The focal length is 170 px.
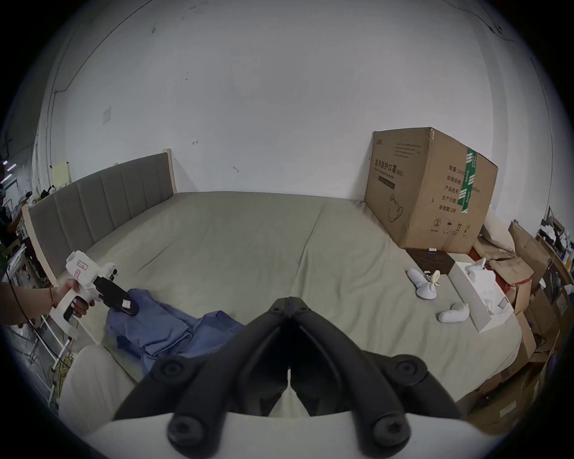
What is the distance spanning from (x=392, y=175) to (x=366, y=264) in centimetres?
49.3

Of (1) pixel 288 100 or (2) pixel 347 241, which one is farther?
(1) pixel 288 100

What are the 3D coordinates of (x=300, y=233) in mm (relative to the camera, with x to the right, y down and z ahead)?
(53, 13, 674)

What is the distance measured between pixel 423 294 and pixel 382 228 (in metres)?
0.45

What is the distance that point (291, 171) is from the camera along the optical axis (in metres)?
1.09

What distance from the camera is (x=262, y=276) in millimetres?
455

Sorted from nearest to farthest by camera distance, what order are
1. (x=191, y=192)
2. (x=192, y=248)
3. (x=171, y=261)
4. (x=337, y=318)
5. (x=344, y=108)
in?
(x=337, y=318) < (x=171, y=261) < (x=192, y=248) < (x=344, y=108) < (x=191, y=192)

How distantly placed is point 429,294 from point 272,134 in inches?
44.91

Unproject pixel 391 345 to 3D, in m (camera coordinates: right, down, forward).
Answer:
(0.226, 0.248, 0.264)

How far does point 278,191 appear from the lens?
3.823 feet

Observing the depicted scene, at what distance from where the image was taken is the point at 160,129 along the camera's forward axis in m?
0.99

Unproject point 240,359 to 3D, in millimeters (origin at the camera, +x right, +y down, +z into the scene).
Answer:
(-18, 51, 53)

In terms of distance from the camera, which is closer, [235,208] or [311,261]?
[311,261]

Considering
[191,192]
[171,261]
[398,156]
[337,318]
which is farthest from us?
[191,192]

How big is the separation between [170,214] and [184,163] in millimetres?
566

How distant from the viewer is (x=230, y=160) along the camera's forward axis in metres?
1.09

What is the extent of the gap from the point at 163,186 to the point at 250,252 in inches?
41.45

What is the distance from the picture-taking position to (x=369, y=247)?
1.961 feet

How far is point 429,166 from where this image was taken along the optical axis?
437 millimetres

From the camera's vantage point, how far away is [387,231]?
730 millimetres

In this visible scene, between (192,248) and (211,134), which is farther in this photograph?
(211,134)

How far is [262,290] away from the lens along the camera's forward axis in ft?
1.34

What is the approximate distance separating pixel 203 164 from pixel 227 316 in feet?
3.82
